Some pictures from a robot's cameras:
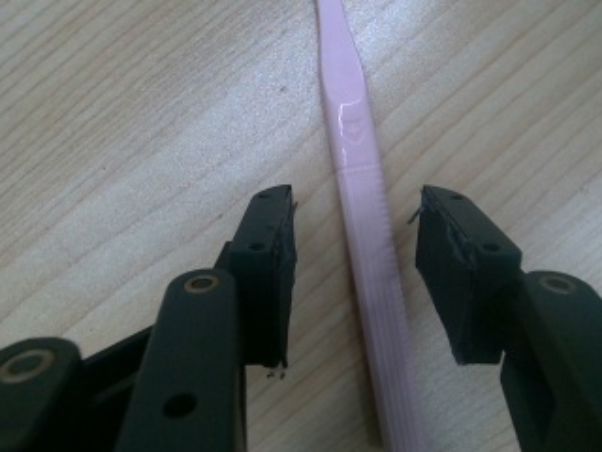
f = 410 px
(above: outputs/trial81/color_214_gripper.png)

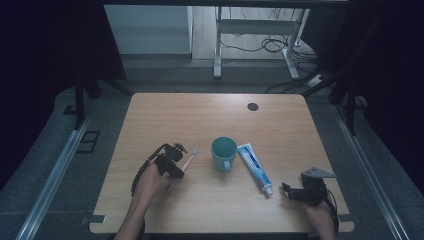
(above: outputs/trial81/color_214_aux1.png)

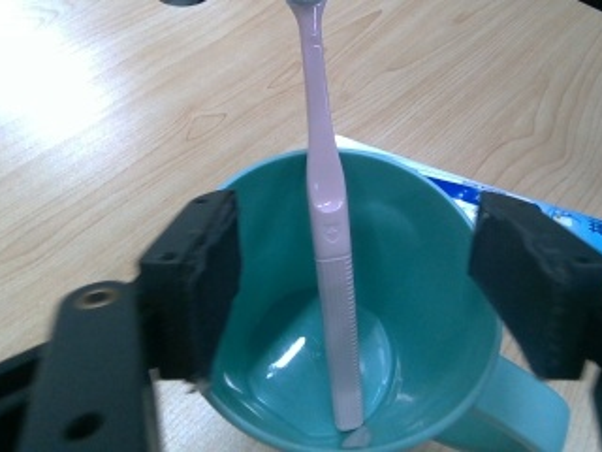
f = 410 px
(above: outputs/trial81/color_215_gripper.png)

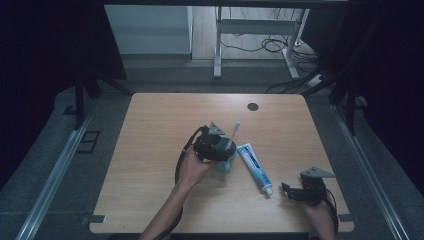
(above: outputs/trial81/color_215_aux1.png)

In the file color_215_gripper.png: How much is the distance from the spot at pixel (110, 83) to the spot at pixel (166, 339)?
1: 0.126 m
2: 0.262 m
2
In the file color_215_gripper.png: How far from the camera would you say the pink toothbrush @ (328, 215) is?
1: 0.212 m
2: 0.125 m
2
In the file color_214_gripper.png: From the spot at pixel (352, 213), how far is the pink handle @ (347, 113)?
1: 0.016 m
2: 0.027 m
2
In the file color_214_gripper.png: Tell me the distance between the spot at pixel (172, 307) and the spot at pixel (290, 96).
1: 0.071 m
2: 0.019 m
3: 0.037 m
1
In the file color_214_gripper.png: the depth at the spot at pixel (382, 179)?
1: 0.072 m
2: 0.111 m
2
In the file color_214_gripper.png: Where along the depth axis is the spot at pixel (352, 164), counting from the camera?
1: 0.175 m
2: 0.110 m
2
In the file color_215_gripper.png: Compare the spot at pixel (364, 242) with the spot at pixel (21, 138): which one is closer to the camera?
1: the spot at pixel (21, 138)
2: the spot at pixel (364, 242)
2
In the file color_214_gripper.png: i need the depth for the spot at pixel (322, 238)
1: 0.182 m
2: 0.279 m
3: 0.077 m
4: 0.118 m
4
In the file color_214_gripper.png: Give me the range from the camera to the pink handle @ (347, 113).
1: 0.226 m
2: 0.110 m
2
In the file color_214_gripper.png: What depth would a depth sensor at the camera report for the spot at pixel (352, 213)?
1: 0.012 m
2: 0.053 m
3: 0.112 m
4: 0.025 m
3
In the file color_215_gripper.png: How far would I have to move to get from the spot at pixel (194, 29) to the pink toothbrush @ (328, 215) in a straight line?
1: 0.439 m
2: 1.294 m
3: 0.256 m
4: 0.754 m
3
